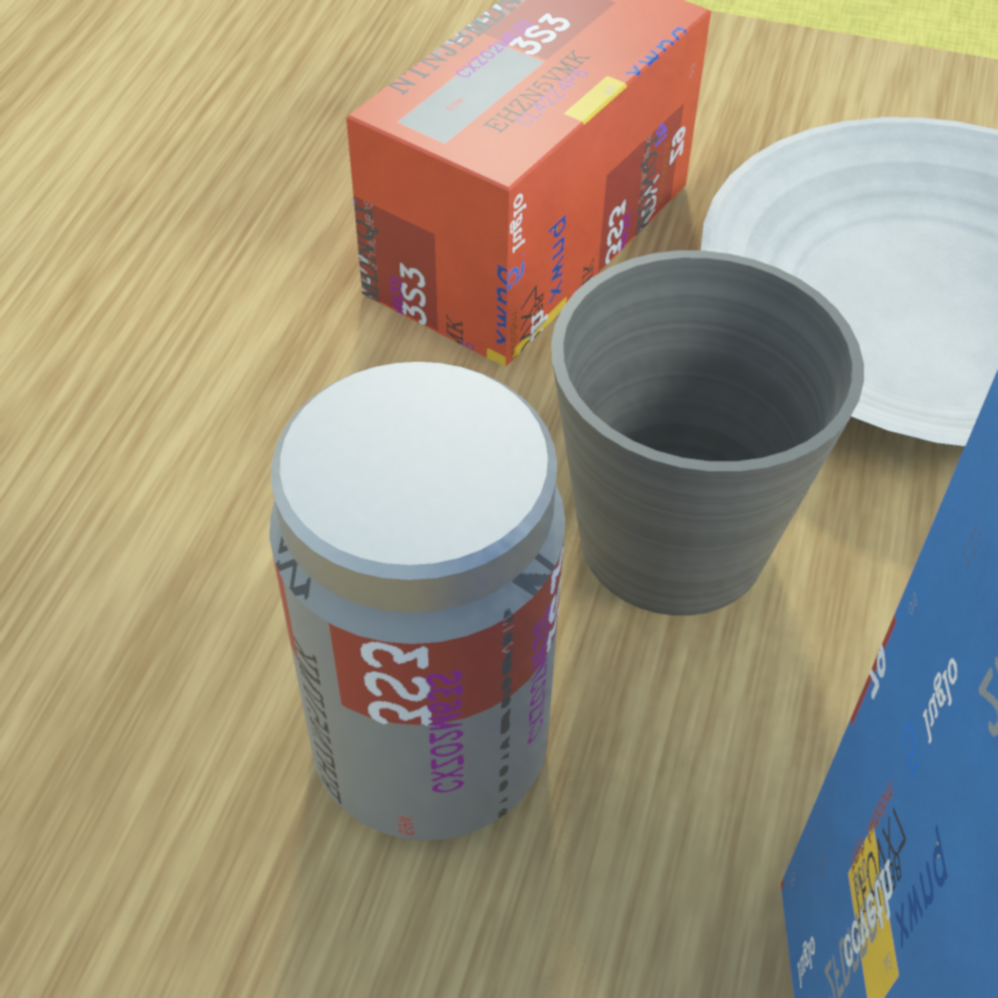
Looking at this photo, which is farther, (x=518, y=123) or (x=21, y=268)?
(x=21, y=268)

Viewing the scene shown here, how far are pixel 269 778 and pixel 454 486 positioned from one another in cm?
12.5

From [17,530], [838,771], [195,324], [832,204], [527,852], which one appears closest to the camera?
[838,771]

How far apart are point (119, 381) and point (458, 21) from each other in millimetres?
240

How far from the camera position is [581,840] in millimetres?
340

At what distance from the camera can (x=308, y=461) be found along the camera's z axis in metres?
0.27

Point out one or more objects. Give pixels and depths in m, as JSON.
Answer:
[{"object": "box", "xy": [523, 161], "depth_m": 0.397}]

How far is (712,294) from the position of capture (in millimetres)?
371

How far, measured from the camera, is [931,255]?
18.79 inches

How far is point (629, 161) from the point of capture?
45.1 cm

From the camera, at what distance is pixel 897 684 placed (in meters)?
0.24

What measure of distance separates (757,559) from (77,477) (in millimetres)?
207

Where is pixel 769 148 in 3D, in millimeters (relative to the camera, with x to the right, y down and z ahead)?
(97, -126, 483)

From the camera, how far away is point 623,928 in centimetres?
32.6

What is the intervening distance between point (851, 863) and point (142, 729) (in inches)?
7.45

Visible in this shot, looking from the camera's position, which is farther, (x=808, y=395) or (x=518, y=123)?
(x=518, y=123)

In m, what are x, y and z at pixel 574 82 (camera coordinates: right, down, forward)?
(0.024, -0.130, 0.422)

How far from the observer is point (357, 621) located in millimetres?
266
